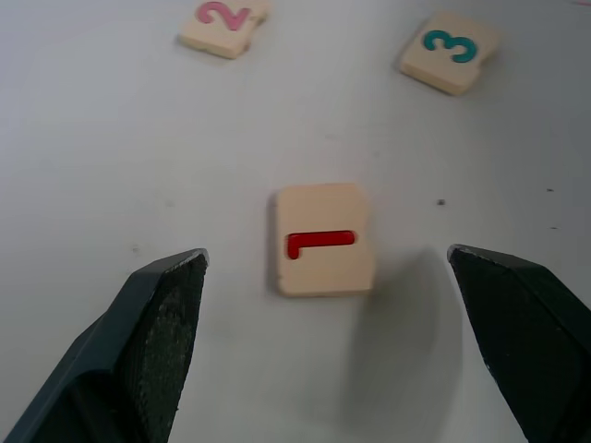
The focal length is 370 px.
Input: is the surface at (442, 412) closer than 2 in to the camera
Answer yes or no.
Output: No.
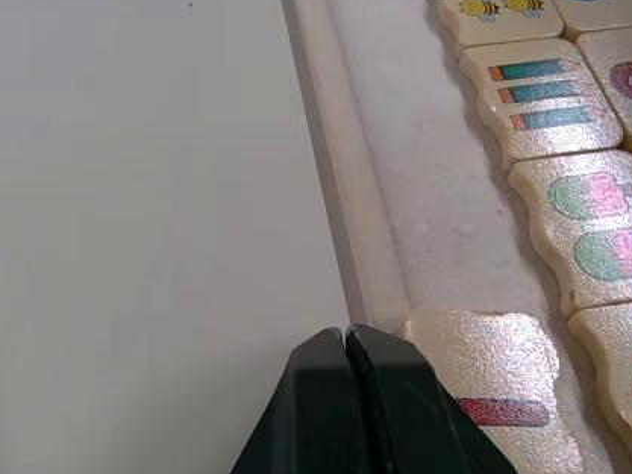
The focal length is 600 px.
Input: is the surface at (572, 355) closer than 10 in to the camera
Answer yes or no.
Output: Yes.
